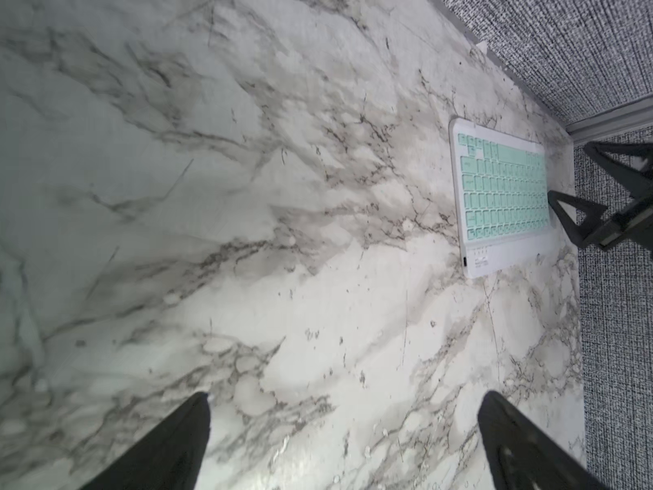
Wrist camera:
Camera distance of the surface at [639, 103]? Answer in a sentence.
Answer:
That's 45.0cm.
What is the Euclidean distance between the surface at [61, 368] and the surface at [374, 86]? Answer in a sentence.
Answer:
I get 23.1cm.
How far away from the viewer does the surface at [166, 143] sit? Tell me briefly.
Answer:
Estimated at 13.1cm.
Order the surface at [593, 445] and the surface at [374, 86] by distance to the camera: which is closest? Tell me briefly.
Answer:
Looks like the surface at [374, 86].
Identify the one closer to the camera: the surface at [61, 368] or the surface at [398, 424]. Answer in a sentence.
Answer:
That would be the surface at [61, 368].
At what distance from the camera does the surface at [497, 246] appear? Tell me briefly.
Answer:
Roughly 30.7cm.
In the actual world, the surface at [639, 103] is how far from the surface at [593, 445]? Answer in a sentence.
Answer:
The distance is about 58.7cm.
